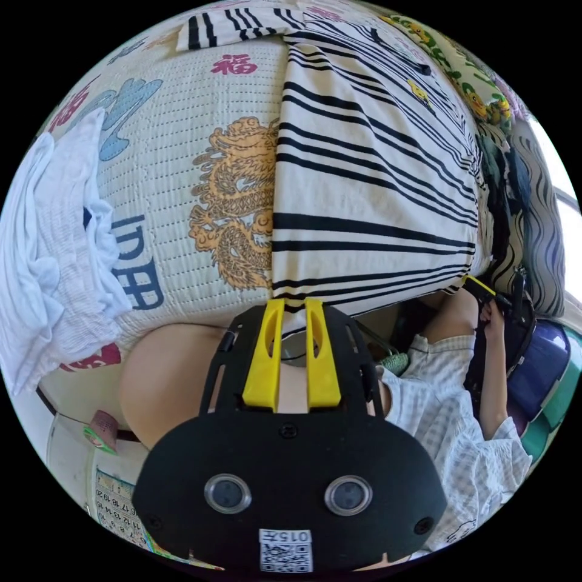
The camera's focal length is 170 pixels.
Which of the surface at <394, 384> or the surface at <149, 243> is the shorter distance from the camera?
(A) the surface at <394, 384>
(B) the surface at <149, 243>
(B)
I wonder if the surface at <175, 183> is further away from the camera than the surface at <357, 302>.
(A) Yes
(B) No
(B)
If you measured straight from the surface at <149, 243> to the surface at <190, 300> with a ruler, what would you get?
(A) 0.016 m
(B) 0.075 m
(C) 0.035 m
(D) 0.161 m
(B)
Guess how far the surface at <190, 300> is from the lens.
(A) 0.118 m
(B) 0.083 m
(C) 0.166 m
(C)
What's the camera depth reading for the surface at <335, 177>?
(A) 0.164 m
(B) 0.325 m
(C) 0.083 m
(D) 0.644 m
(A)
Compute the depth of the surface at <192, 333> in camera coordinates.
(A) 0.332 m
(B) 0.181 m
(B)
